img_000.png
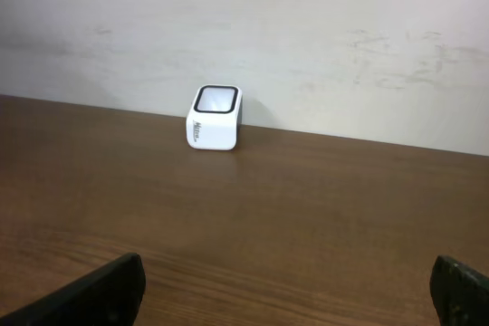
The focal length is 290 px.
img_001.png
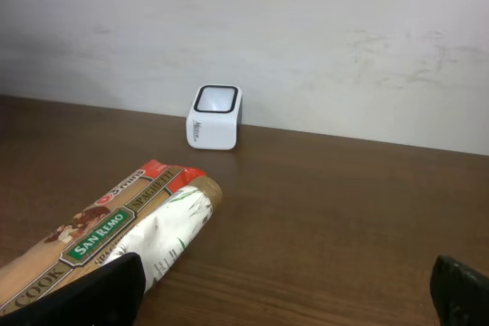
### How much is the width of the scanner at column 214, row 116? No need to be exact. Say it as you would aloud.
ninety-five millimetres

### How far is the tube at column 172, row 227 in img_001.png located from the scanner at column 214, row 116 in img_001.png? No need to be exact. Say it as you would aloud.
two hundred sixty-seven millimetres

